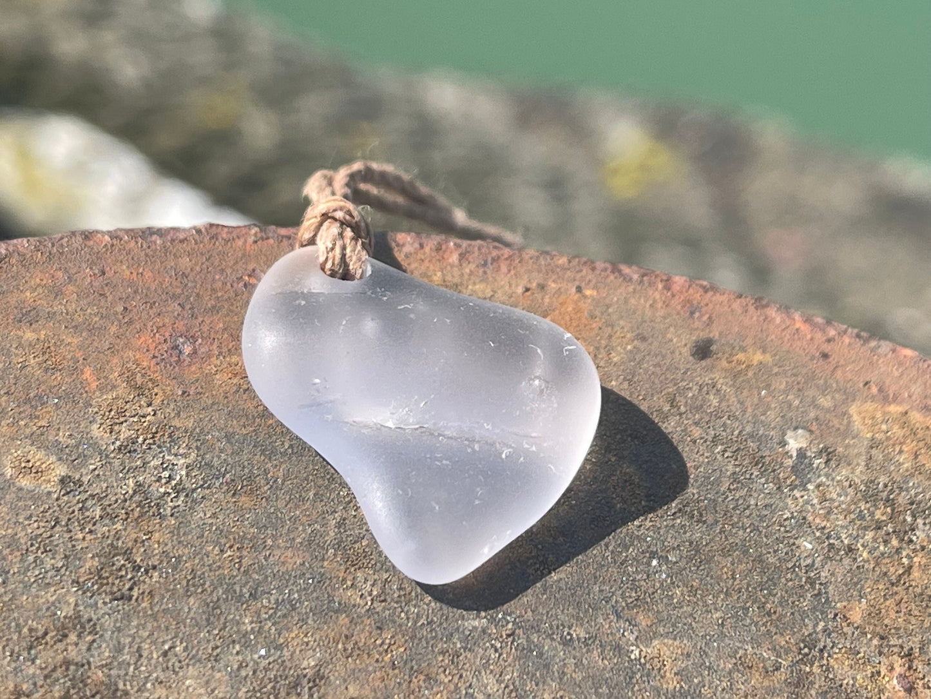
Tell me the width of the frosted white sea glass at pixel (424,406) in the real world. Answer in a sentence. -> Side to side, the width of the frosted white sea glass at pixel (424,406) is about 19 mm.
